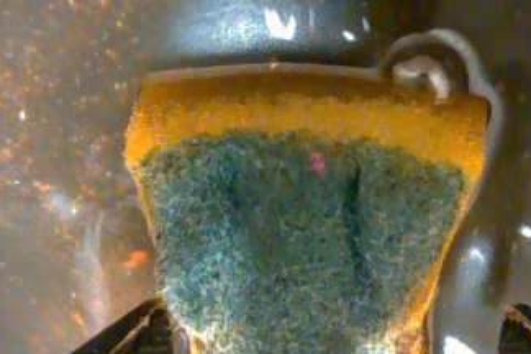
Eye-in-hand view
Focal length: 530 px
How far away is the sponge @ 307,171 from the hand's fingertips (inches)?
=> 1.3 in
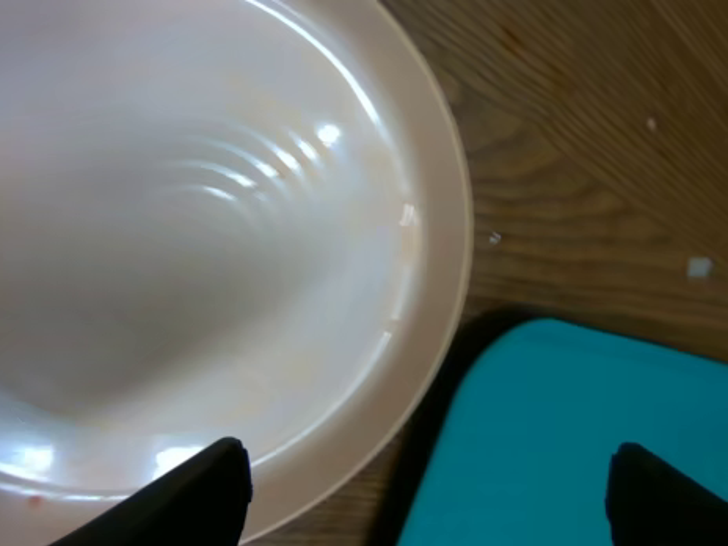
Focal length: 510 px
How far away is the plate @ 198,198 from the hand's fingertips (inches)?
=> 4.6 in
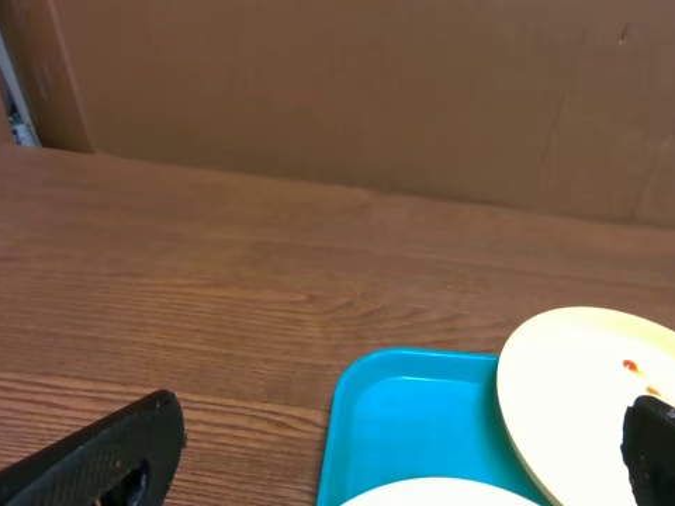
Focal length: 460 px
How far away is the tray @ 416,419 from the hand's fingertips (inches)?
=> 8.4 in
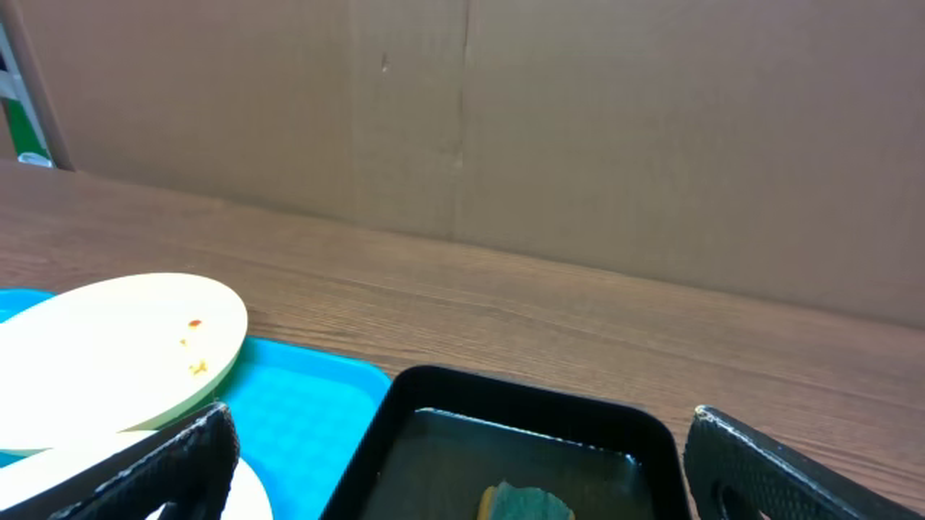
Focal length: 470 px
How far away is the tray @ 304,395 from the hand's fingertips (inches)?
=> 11.7 in
